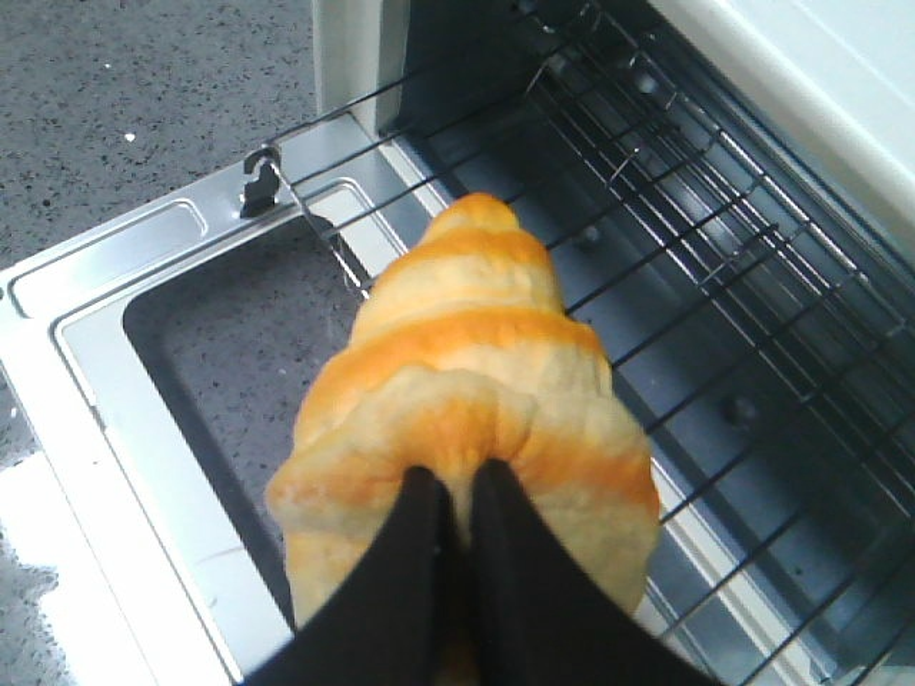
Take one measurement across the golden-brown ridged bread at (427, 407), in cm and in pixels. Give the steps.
Physical span: about 6.0 cm
Endpoints: (300, 412), (617, 400)
Span in pixels = sqrt((617 - 300)^2 + (412 - 400)^2) = 317 px
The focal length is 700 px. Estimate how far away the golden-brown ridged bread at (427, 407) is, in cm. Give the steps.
Distance = focal length * physical span / span in pixels = 700 * 6.0 / 317 = 13.2 cm
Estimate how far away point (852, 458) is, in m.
0.274
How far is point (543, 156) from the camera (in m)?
0.313
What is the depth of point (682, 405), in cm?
27.4
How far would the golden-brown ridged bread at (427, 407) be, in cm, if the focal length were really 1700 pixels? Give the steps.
Distance = focal length * physical span / span in pixels = 1700 * 6.0 / 317 = 32.2 cm
